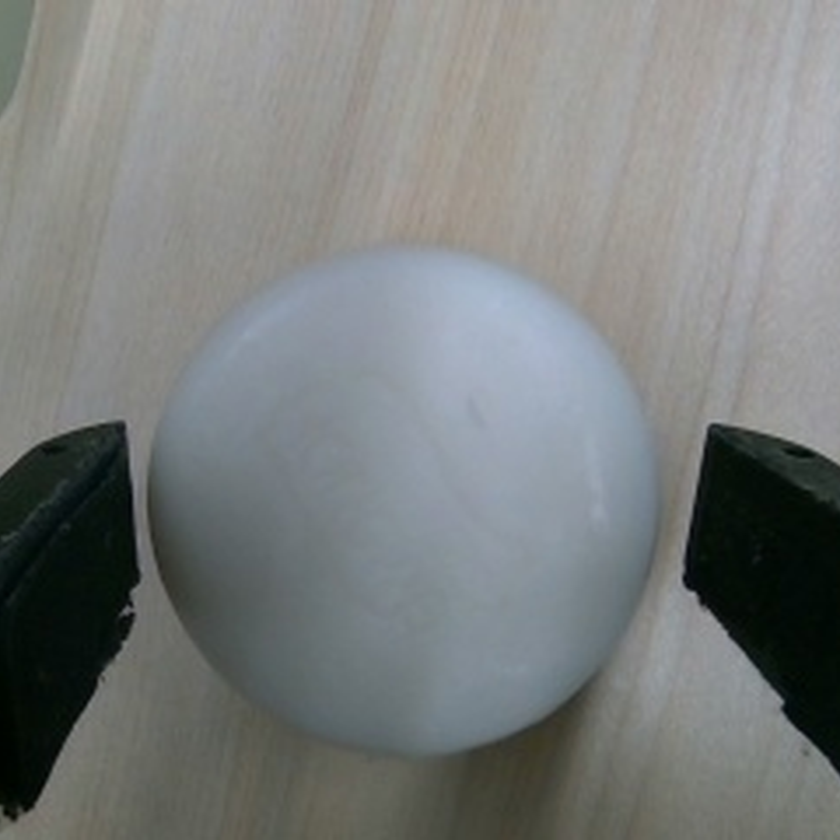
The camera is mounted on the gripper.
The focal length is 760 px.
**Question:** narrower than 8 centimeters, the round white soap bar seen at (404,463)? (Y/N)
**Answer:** Y

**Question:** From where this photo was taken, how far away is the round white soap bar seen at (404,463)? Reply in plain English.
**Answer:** The round white soap bar seen at (404,463) is at a depth of 9.1 centimeters.

